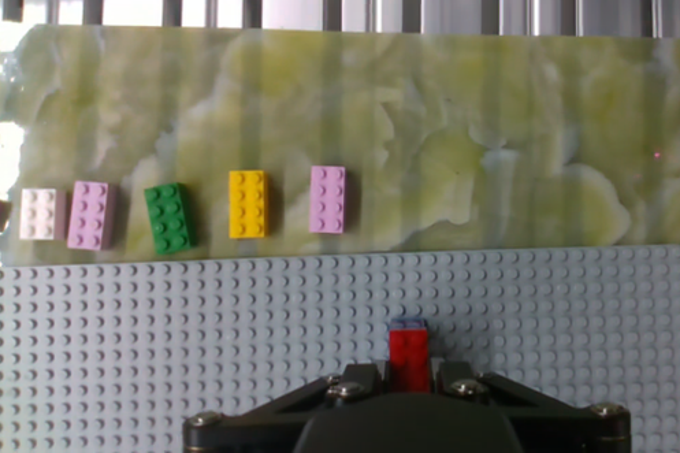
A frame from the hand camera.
If the robot picked up the red block at [408, 341], it would carry it to the yellow brick at [246, 179] by moving it to the left in the frame.
The vertical direction in the picture that takes the pink brick at [329, 177] to the red block at [408, 341] is down.
Taking the red block at [408, 341] as reference, the green brick at [164, 197] appears on the left side in the photo.
Shifting the pink brick at [329, 177] onto where the green brick at [164, 197] is means going, along the camera's axes, 8 cm to the left, 1 cm down and 0 cm back.
The vertical direction in the picture that takes the red block at [408, 341] to the yellow brick at [246, 179] is up.
